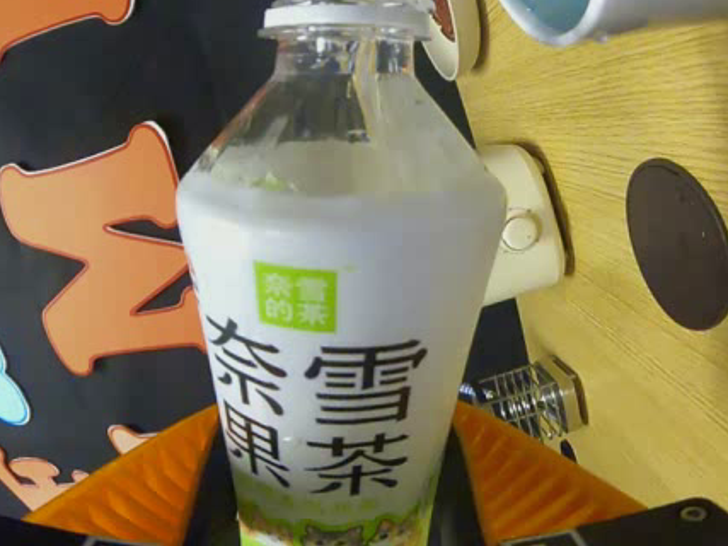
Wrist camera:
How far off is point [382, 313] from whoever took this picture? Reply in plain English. The camera is 8.5 cm from point [382, 313].
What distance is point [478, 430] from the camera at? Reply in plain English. About 13.1 cm from the camera.
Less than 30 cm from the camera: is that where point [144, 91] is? no
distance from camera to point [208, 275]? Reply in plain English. About 8.9 cm from the camera.
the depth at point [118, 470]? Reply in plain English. Its depth is about 10.8 cm.
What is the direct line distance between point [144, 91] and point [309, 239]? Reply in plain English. My estimate is 66.8 cm.
